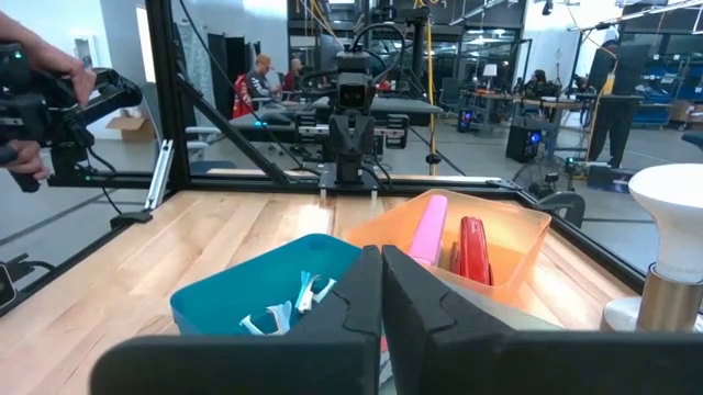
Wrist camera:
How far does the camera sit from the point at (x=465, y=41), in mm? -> Looks like 4413 mm.
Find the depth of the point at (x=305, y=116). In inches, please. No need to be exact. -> I'd estimate 23 in.
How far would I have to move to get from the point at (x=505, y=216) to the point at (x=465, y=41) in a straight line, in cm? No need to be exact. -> Somewhere around 453 cm.
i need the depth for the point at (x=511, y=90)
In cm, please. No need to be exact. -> Roughly 439 cm.
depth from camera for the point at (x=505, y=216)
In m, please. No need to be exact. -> 0.54 m, roughly.
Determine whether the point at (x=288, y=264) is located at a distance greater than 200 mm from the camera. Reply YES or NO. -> YES
